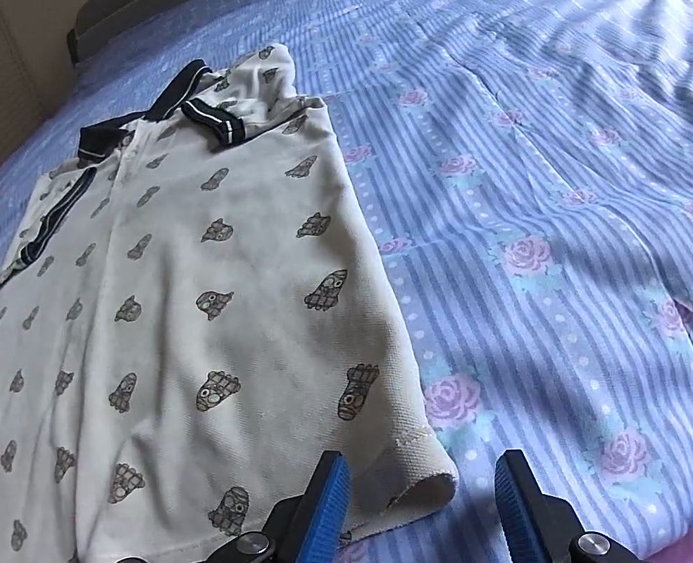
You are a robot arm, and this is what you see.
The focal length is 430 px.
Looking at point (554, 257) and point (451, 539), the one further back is point (554, 257).
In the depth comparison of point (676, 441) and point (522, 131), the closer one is point (676, 441).
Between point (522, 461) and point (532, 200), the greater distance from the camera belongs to point (532, 200).
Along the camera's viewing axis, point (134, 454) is seventeen centimetres out.
